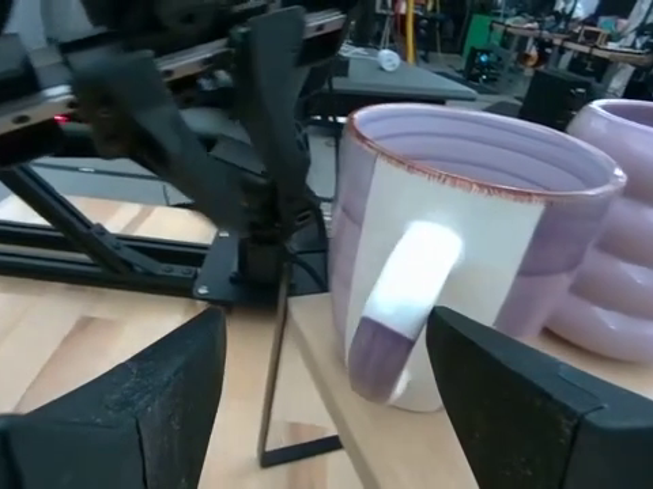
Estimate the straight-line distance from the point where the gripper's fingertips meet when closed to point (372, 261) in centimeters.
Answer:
3.2

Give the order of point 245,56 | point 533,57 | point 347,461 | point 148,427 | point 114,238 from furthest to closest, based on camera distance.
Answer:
1. point 533,57
2. point 114,238
3. point 347,461
4. point 245,56
5. point 148,427

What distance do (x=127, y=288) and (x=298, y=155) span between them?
0.317m

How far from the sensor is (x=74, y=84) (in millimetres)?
147

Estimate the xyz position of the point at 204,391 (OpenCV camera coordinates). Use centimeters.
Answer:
(-2.4, 2.9, 8.3)

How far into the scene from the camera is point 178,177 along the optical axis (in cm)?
17.2

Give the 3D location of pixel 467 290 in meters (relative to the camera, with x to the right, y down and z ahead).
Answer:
(0.039, 0.013, 0.126)

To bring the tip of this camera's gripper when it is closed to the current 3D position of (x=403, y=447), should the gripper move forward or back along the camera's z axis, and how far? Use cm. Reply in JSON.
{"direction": "forward", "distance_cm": 5.2}

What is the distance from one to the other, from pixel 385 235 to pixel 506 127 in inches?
3.00

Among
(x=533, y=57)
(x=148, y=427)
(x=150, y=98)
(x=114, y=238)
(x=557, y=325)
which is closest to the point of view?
(x=148, y=427)

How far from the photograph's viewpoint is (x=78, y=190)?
1.947 ft

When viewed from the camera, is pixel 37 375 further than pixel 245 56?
Yes

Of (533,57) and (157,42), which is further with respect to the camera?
(533,57)

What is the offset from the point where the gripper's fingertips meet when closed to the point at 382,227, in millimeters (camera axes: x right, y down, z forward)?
(15, -24, 20)

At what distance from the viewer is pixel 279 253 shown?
16.16 inches

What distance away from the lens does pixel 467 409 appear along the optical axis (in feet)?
0.293

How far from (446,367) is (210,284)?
1.145ft

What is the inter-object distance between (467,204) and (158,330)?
345 mm

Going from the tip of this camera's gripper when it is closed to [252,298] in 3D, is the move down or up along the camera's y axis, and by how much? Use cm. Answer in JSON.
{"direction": "down", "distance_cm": 3.2}

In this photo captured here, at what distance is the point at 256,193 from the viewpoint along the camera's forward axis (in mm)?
361

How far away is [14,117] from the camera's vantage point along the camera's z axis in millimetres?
147

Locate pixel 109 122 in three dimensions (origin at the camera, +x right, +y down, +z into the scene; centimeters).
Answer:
(-8.4, -4.7, 16.3)

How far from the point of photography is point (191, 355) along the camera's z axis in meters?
0.075

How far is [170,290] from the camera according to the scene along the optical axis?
0.429 m

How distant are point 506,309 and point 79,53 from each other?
0.556ft

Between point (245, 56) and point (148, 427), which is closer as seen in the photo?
point (148, 427)

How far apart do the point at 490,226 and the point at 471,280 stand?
0.66 inches
